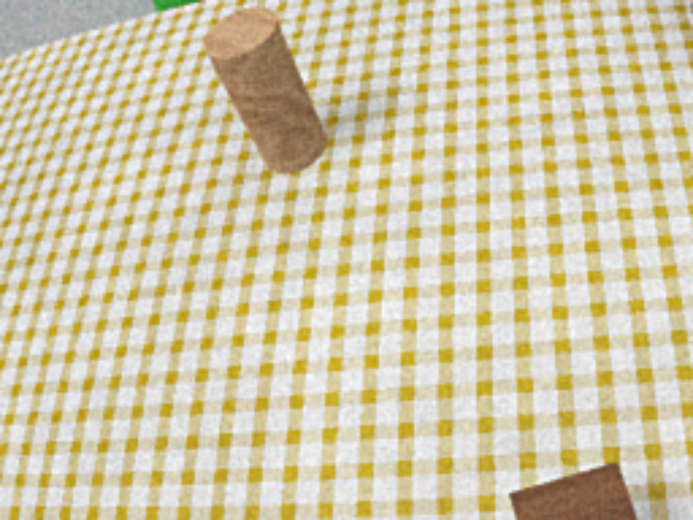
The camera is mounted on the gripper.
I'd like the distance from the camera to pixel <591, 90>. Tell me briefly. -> 0.316m, roughly.
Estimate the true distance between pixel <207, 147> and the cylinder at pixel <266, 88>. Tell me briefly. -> Roughly 0.074m in a straight line.
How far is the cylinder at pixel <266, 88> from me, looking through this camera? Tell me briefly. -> Around 0.298m.
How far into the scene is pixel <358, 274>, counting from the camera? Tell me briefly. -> About 0.296m from the camera.
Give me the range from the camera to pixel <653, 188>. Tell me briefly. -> 0.280m or so.
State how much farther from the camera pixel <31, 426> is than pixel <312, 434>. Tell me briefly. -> Roughly 0.040m farther from the camera.
